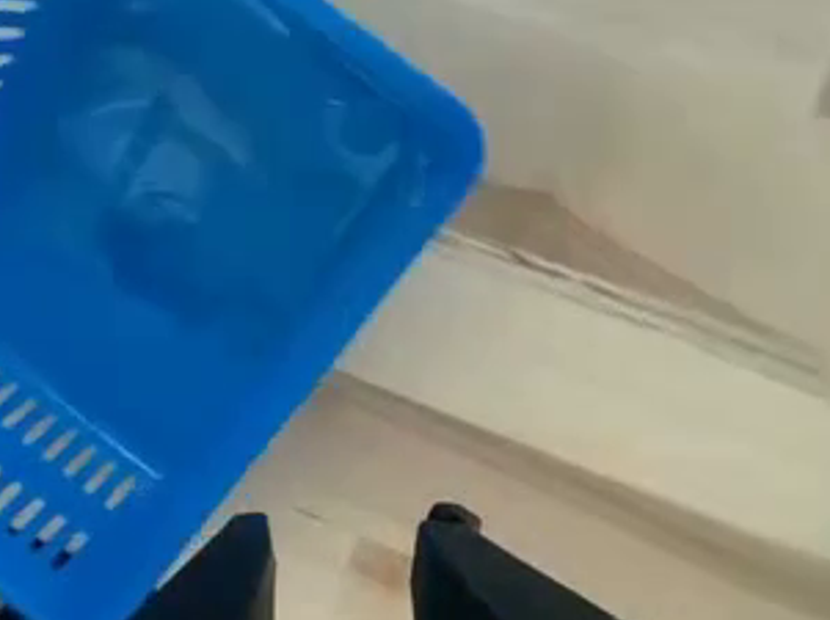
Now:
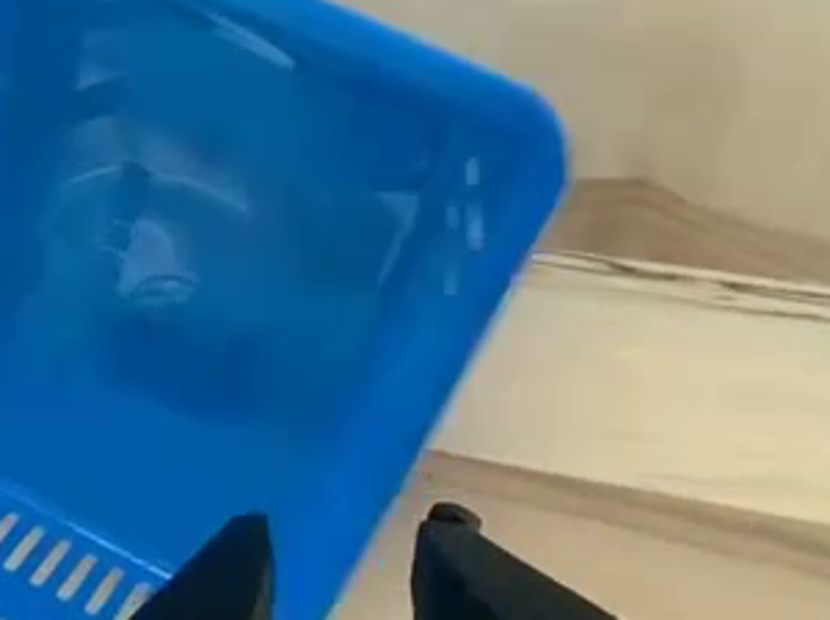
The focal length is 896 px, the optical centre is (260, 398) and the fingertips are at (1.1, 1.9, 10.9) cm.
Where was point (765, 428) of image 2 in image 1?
[597, 402]
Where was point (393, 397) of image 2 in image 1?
[319, 329]
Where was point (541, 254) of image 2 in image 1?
[464, 236]
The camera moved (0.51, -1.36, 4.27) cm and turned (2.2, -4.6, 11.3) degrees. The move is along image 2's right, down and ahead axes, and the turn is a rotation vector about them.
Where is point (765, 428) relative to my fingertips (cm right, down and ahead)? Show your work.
Same point in image 1: (597, 402)
Lens distortion: small
Without the rotation = (597, 402) rotated by (-2.2, 4.6, -11.3) degrees = (679, 361)
Shift in x = 679 − 765 = -86 px
Pixels from centre = 679 − 260 = 419 px
Depth = (focal length × move right − pixels from centre × move ahead) / shift = (896 × 0.51 − 419 × 4.27) / (-86) = (456.96 − 1789.13) / (-86) = -1332.17 / (-86) = 15.5 cm
Right of the camera = (x − centre x) × depth / focal length = (765 − 260) × 15.5 / 896 = 8.7 cm
Down from the camera = (y − centre y) × depth / focal length = (428 − 398) × 15.5 / 896 = 0.5 cm
From the fingertips = (right, down, depth) − fingertips = (8.7, 0.5, 15.5) − (1.1, 1.9, 10.9) = (7.6, -1.4, 4.6) cm
Is that point where the fingertips would close? no
